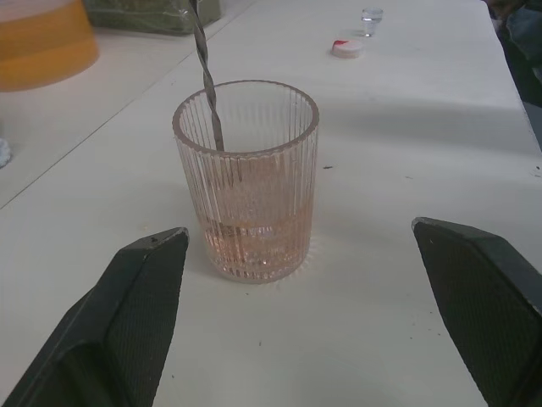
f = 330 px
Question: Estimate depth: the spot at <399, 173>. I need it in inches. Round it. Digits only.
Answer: 10

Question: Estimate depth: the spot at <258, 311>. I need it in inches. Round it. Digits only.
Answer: 7

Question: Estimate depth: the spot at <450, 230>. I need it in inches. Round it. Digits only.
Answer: 3

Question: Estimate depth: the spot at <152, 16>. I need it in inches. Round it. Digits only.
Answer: 19

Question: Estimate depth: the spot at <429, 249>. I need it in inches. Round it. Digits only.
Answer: 4

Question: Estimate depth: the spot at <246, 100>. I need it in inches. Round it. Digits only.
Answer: 7

